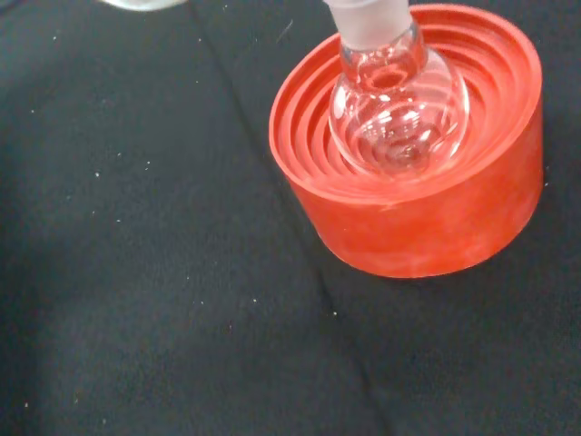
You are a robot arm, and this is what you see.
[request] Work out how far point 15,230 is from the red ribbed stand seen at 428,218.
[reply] 9.0 inches
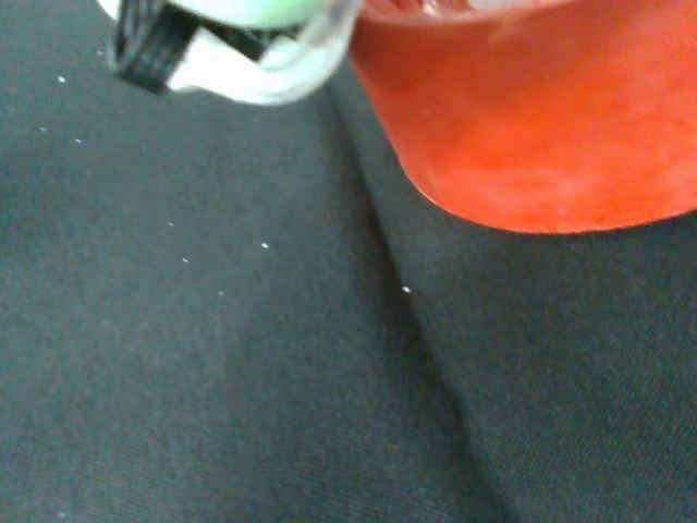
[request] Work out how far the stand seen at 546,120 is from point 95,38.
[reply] 7.2 inches
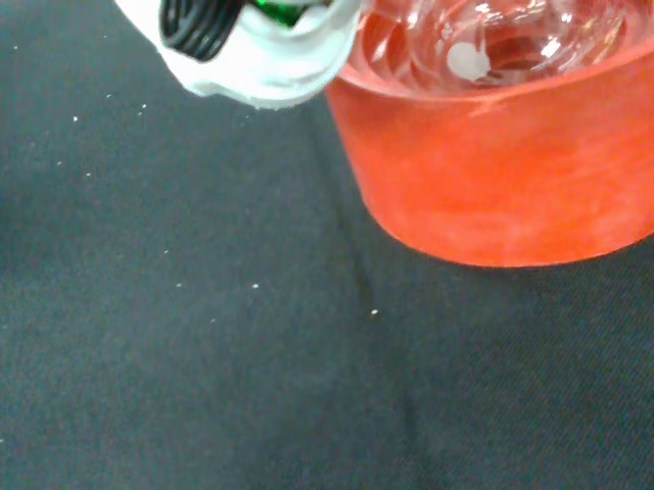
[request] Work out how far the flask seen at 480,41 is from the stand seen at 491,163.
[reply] 1.6 inches
